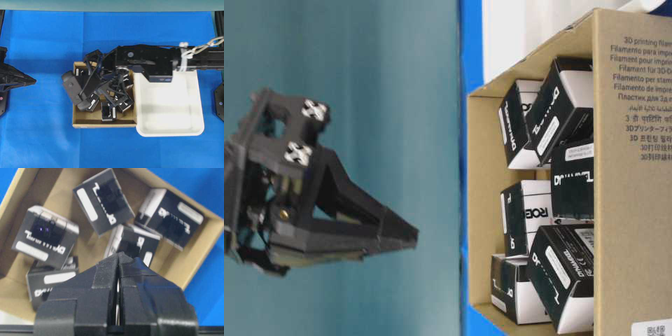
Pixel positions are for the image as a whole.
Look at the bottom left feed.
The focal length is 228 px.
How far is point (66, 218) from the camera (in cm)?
29.7
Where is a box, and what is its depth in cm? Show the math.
Location: (103, 201)
Endpoints: (91, 177), (115, 226)
Apparent span = sqrt((115 - 91)^2 + (226 - 177)^2) = 55 px
Physical span: about 5.8 cm
Depth = focal length * physical span / apparent span = 228 * 5.8 / 55 = 24.0 cm
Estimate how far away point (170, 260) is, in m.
0.32
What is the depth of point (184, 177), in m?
0.30
